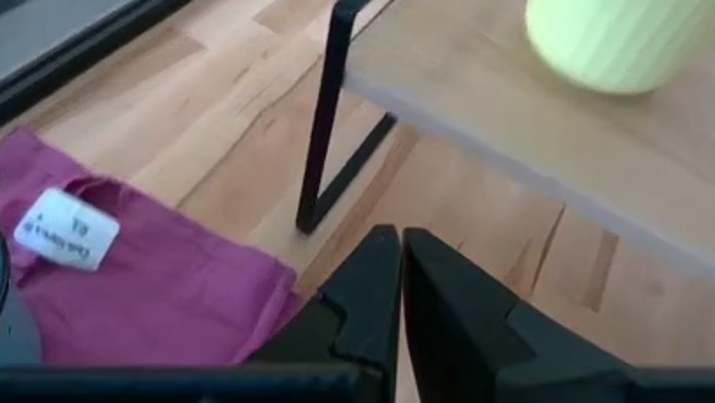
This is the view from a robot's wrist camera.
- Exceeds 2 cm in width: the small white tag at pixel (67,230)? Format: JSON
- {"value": true}
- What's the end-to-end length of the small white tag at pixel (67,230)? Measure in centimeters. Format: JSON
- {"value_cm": 5.6}
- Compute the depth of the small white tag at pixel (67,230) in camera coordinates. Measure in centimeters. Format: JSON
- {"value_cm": 34.7}
